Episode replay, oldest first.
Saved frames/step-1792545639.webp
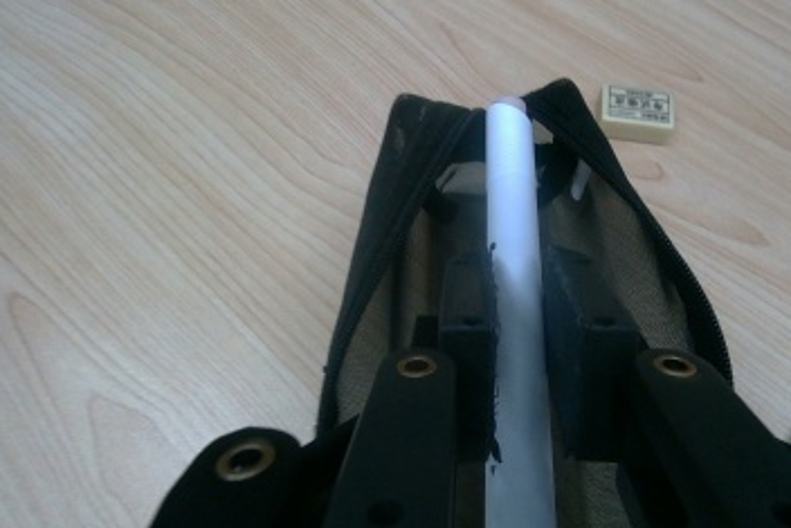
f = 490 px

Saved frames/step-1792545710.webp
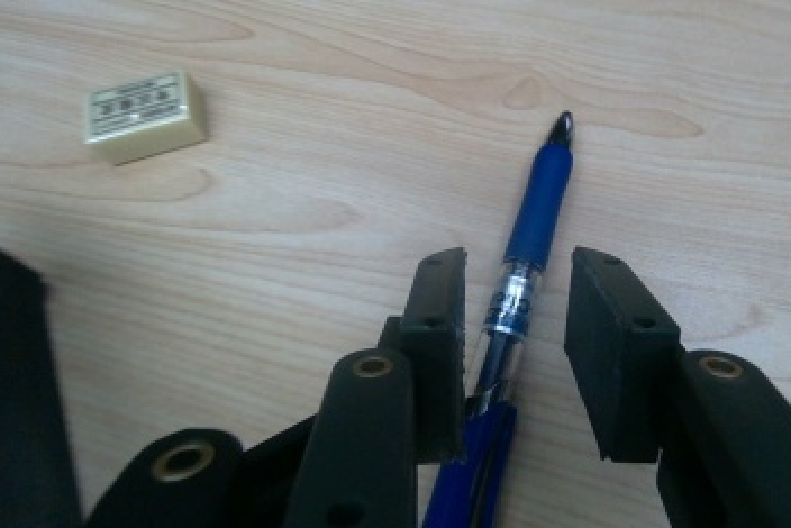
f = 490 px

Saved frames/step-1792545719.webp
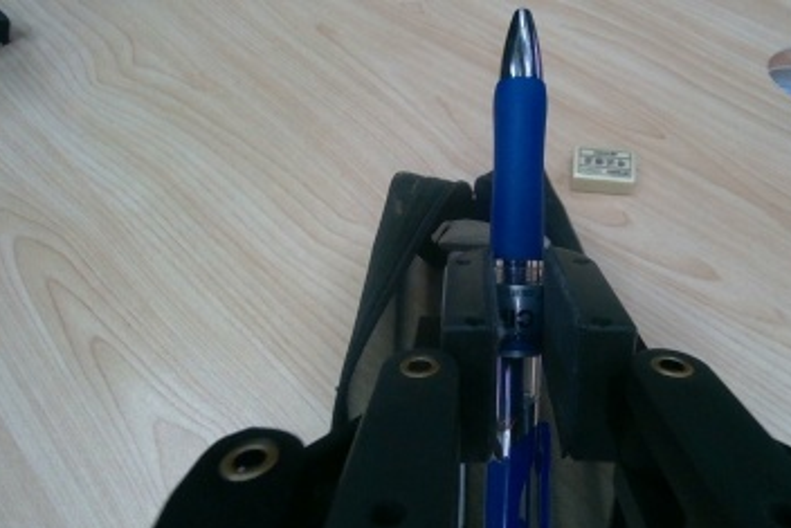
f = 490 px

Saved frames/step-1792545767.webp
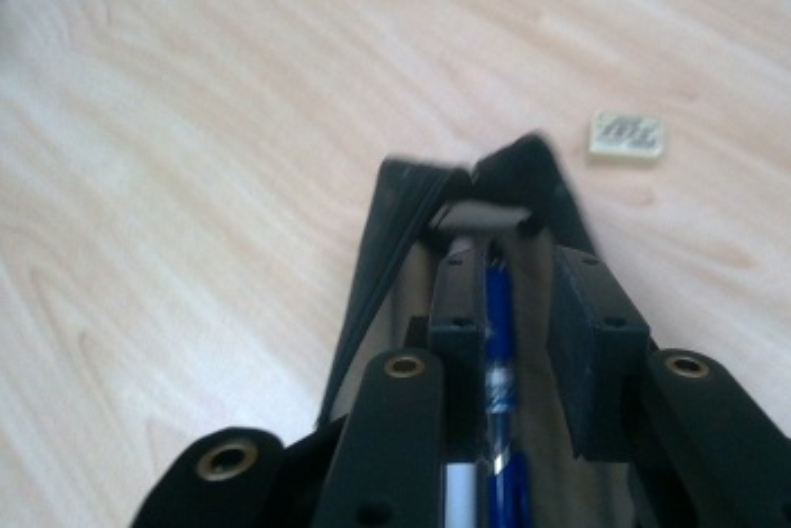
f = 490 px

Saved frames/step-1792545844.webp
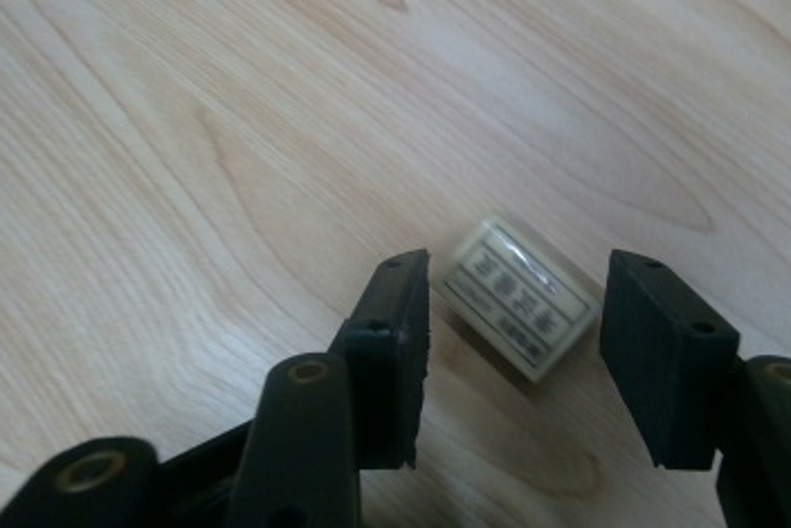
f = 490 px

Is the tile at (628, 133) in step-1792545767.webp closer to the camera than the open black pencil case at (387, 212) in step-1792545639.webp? No.
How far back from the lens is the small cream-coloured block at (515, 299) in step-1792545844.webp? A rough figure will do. 11 centimeters.
